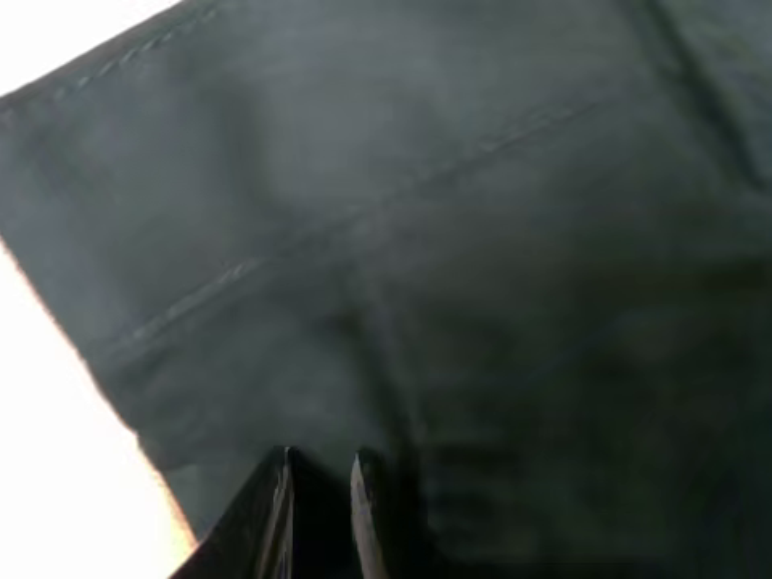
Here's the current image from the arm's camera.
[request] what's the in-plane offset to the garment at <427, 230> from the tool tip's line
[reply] right by 0.8 inches / up by 1.5 inches
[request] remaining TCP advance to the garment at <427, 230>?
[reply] 0.9 inches
